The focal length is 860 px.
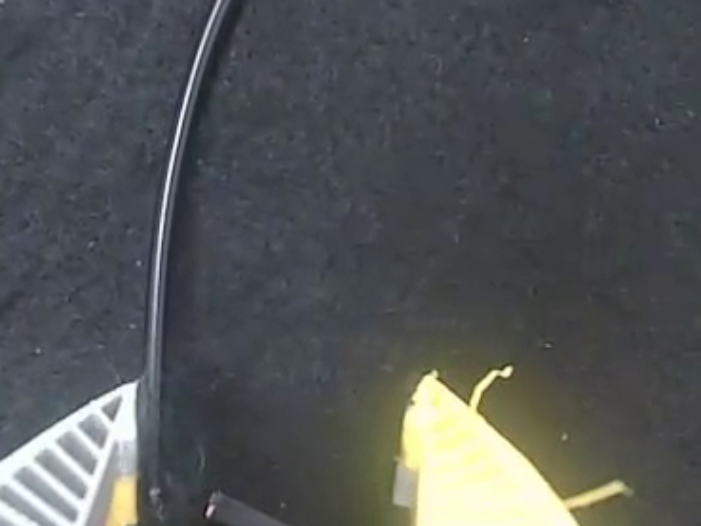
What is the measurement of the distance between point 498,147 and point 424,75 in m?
0.020

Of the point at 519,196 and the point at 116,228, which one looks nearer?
the point at 116,228

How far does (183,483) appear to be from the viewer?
5.58 inches

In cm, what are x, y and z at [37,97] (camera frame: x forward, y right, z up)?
(14.1, -5.2, 2.8)

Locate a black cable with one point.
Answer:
(171, 188)

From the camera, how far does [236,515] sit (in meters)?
0.144

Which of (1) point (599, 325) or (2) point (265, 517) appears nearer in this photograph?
(2) point (265, 517)

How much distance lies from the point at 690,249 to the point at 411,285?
60 millimetres

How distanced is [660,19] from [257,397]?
0.112 m

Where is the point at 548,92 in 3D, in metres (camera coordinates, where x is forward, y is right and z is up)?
(0.175, 0.038, 0.033)

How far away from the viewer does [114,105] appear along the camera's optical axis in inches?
5.72

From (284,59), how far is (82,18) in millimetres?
36

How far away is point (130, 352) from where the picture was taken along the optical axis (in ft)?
0.463

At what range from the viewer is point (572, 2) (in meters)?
0.179

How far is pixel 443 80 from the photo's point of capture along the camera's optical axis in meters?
0.168

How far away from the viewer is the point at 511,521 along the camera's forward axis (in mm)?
102

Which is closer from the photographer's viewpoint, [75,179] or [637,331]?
[75,179]

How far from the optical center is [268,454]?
0.147 meters
